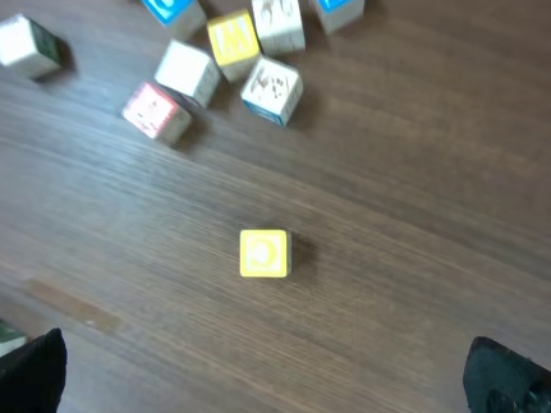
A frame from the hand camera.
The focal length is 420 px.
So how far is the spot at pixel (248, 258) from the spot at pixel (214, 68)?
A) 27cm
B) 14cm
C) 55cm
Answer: B
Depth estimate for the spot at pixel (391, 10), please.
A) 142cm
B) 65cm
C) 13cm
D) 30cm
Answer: D
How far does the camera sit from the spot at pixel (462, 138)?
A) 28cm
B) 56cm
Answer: A
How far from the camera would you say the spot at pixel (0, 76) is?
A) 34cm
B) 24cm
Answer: A
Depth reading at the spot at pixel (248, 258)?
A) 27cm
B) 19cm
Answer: A
